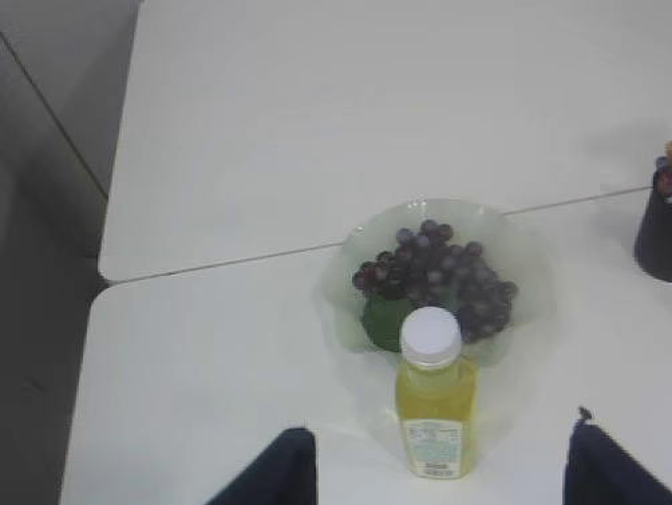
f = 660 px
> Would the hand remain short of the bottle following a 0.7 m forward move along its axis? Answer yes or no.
No
